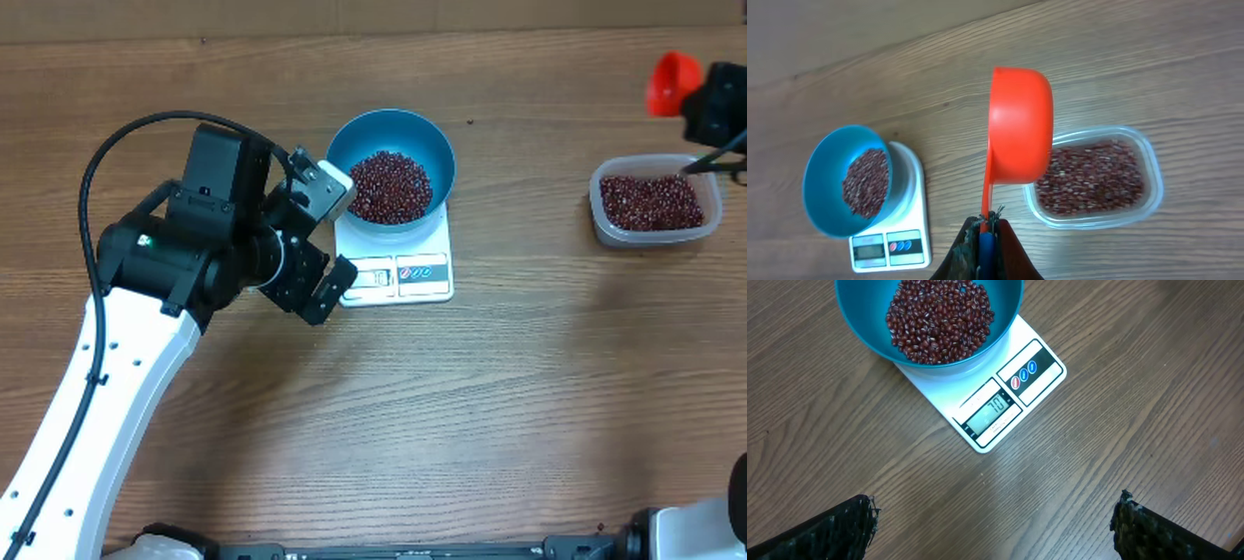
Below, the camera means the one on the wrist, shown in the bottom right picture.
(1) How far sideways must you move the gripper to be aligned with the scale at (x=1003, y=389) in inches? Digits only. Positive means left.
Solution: -0.3
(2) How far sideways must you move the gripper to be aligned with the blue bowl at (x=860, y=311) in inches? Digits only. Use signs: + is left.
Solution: +5.1
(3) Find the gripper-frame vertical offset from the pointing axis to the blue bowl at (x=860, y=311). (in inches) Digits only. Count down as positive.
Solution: -2.4
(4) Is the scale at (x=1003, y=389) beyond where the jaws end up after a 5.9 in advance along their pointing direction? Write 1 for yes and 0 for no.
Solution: 1
